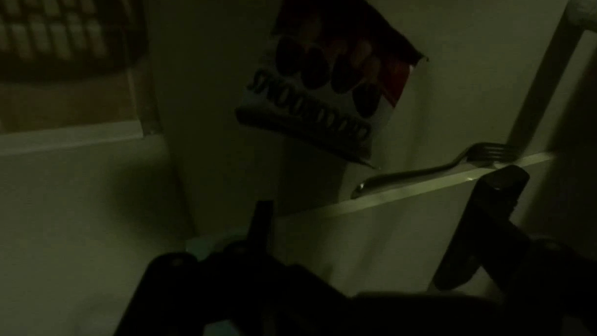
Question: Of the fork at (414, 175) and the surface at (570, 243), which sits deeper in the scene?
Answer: Looks like the surface at (570, 243).

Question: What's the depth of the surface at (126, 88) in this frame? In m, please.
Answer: That's 0.964 metres.

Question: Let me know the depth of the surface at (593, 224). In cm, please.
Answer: The surface at (593, 224) sits about 67.9 centimetres away.

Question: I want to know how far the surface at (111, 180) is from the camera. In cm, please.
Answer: Looks like 86.8 centimetres.

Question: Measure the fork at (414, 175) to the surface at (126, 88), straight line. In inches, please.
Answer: 34.5 inches or so.

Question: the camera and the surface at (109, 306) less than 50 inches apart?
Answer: Yes

